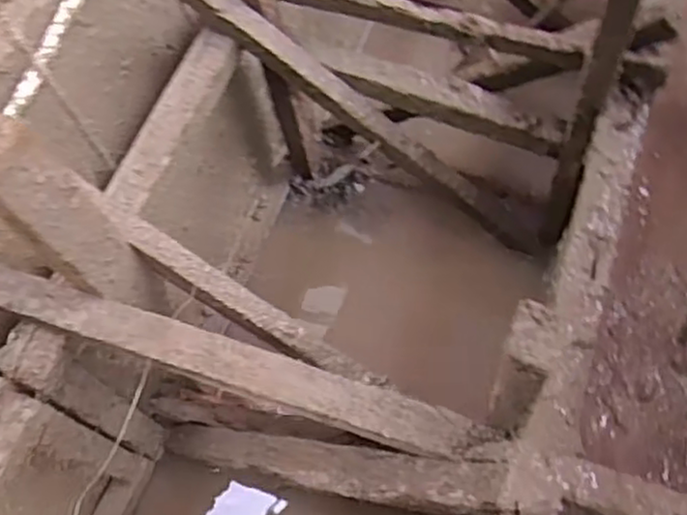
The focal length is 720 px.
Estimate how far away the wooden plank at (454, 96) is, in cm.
109.5
